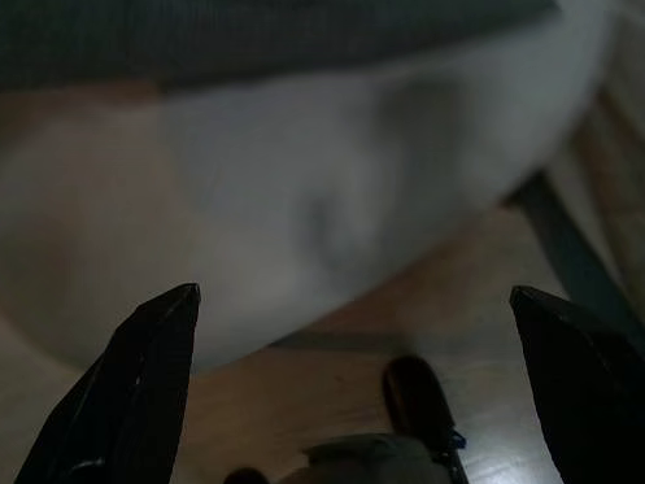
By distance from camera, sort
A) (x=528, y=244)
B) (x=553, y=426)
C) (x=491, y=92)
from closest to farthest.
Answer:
1. (x=553, y=426)
2. (x=491, y=92)
3. (x=528, y=244)

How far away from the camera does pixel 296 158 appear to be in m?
0.264

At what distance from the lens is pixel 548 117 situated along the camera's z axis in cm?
25.4

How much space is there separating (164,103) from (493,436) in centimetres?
53.7

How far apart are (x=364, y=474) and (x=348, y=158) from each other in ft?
0.495

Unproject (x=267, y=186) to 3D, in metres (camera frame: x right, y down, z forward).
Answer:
(-0.028, -0.029, 0.268)

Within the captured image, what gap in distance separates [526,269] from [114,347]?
1.990 feet

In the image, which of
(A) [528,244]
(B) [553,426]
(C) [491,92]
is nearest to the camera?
(B) [553,426]

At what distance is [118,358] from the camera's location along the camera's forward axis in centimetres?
8.3

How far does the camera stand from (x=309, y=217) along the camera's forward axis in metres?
0.267

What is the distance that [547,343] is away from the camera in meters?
0.100

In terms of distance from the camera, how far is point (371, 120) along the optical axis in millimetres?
261

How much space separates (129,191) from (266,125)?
0.089 meters

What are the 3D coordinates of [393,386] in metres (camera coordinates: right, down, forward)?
(0.087, 0.175, 0.645)

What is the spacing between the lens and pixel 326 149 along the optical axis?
0.263 m

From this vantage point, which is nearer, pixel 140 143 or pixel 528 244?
pixel 140 143

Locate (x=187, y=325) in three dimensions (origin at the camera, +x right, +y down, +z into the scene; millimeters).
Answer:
(-27, 17, 105)

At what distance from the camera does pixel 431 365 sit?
0.640 m

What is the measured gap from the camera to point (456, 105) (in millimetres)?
257

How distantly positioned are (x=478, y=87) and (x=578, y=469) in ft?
0.664

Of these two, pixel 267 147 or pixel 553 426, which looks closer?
pixel 553 426

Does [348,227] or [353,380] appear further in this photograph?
[353,380]

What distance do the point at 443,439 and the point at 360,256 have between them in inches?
16.75
